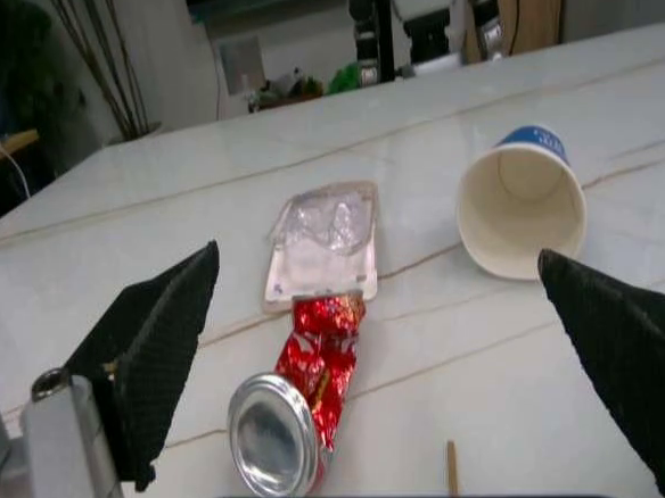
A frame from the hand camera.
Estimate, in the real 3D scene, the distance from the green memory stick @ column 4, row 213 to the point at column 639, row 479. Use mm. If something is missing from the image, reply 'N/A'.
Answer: N/A
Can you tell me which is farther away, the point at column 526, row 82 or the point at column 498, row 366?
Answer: the point at column 526, row 82
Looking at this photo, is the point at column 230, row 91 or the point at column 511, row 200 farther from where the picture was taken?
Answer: the point at column 230, row 91
